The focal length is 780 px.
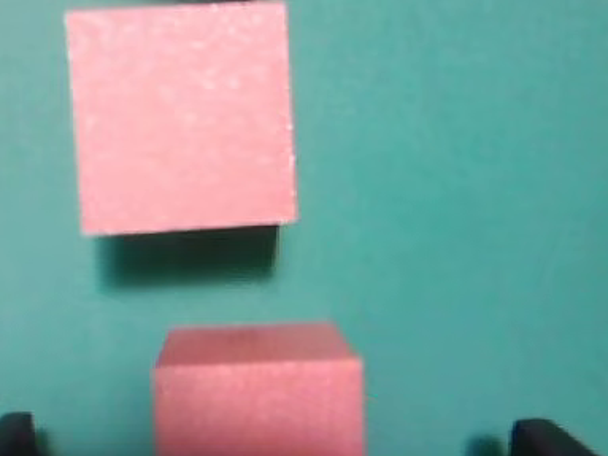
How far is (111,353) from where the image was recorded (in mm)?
137

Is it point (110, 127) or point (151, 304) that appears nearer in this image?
point (110, 127)

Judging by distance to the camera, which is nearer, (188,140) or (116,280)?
(188,140)

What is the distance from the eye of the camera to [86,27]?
10.6cm

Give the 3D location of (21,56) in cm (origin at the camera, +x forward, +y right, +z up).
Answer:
(13.3, -4.8, 2.9)

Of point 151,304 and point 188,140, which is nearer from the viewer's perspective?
point 188,140

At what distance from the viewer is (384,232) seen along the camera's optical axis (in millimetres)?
141

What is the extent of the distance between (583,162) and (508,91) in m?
0.019

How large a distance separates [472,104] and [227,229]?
5.0cm

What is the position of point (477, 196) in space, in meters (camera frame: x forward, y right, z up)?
(0.143, 0.031, 0.006)

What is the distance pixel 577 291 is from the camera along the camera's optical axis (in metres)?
0.146

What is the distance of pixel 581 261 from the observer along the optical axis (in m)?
0.146

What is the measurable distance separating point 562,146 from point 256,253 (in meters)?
0.059

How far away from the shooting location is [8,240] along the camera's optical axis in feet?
0.440

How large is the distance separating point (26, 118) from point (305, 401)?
0.225 ft

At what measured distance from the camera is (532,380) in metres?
0.146

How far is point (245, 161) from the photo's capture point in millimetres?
109

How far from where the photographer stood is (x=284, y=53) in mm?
109

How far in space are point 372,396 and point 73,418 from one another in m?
0.054

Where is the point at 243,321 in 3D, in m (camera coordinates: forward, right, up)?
(0.139, -0.011, -0.017)

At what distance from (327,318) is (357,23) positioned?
0.053 metres
